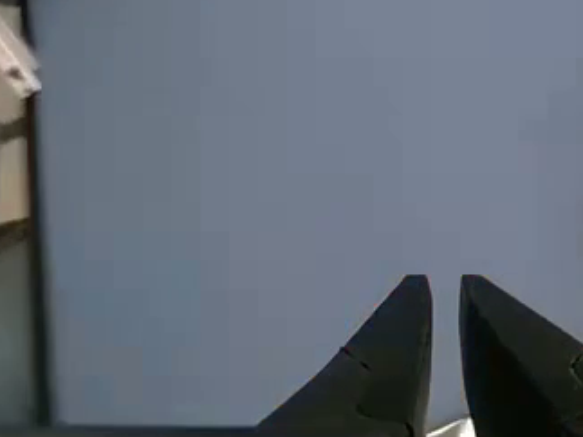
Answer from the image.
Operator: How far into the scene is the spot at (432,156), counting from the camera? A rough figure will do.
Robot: 290 millimetres.
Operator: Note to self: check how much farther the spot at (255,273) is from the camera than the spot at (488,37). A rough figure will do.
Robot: 46 millimetres more distance.
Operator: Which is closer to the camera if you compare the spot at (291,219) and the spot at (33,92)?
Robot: The nearer one is the spot at (291,219).
